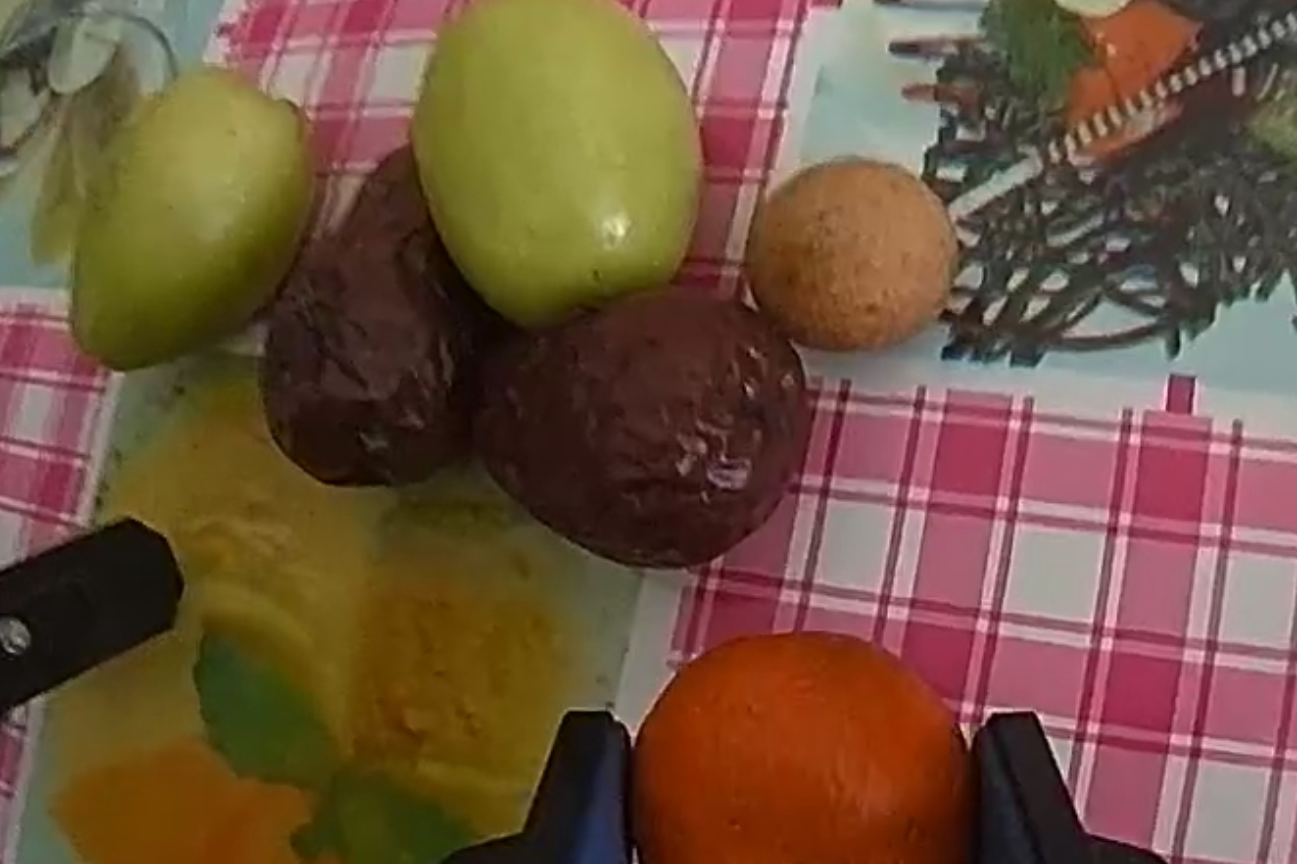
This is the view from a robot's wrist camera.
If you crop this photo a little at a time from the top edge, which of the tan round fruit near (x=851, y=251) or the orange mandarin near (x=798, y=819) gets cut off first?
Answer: the tan round fruit
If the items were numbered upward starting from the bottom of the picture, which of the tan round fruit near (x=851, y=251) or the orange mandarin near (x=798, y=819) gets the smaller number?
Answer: the orange mandarin
